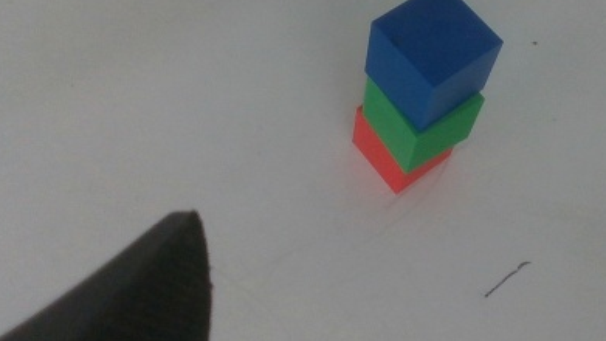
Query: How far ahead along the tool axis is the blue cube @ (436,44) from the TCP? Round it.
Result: Around 26 cm forward.
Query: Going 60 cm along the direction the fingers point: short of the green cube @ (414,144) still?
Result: no
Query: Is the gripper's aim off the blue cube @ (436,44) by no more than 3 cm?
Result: no
